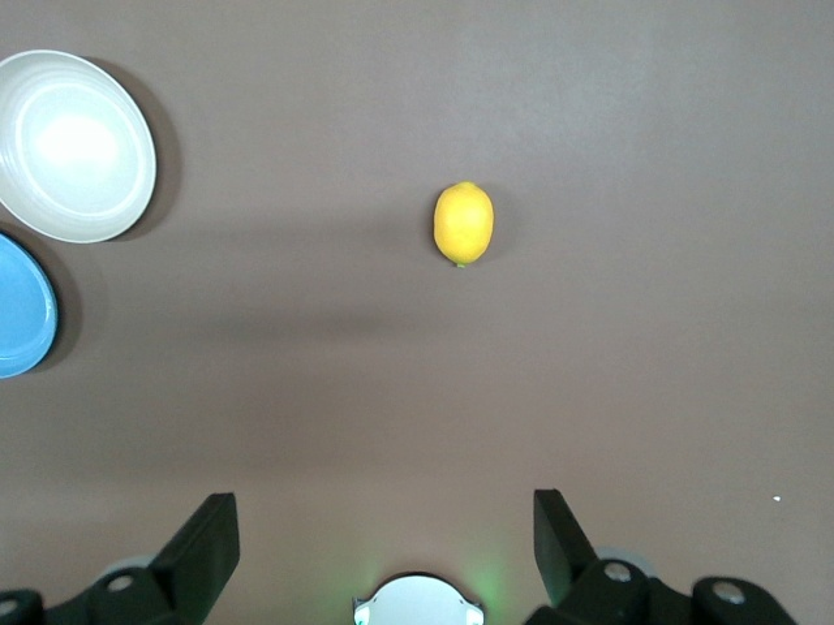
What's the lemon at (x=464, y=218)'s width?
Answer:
2.4 in
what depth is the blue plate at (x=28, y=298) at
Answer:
23.6 in
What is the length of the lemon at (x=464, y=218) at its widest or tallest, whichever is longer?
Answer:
3.5 in
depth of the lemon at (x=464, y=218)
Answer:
20.3 in
